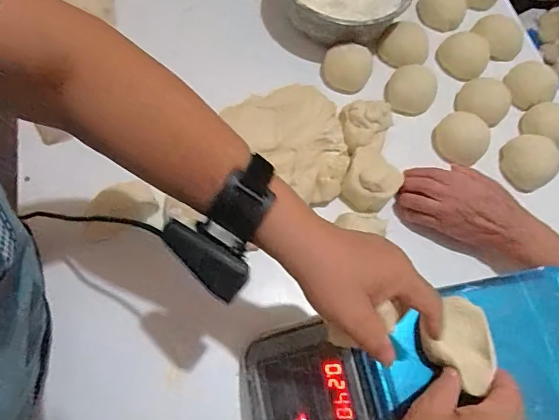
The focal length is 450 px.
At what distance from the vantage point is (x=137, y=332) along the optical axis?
500 millimetres

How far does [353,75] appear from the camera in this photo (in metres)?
0.648

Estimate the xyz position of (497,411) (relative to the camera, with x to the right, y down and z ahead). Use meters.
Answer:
(0.158, 0.145, 0.323)

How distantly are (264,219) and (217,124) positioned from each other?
75 mm

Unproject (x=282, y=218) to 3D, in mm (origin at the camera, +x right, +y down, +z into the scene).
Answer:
(2, 6, 310)

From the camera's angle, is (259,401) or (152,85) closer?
(152,85)

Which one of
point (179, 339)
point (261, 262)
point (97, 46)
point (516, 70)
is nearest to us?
point (97, 46)

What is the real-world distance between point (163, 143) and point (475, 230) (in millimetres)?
399

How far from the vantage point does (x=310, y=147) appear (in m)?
0.557

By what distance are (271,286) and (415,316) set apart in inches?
7.94

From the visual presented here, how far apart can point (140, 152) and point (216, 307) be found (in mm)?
252

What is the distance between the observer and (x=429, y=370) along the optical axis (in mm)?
404

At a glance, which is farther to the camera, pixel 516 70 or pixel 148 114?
pixel 516 70

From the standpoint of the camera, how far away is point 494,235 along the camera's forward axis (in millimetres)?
535

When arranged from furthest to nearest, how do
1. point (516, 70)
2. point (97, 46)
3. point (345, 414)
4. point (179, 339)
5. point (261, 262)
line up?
point (516, 70)
point (261, 262)
point (179, 339)
point (345, 414)
point (97, 46)

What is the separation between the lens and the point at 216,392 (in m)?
0.475

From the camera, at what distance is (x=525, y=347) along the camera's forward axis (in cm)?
42.4

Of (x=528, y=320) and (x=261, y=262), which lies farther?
(x=261, y=262)

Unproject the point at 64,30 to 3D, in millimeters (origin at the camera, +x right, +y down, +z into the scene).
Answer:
(-139, -116, 289)

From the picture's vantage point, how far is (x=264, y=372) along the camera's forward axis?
46.3cm

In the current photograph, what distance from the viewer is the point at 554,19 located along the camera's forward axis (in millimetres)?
1638

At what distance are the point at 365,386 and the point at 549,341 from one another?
0.600 ft

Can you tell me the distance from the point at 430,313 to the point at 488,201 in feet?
0.817
